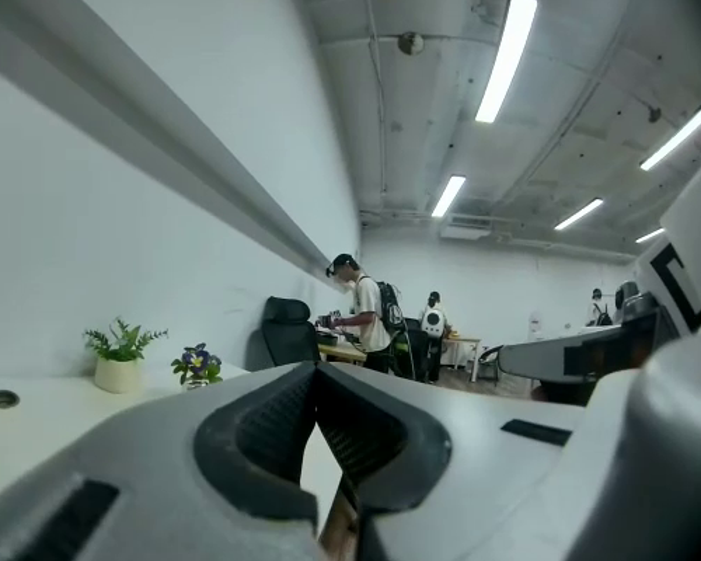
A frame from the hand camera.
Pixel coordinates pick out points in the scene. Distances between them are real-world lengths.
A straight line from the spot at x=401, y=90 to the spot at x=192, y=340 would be 273.9 cm long.
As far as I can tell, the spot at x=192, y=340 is 65.0 cm from the camera.
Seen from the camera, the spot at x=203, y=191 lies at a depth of 61.5 cm.
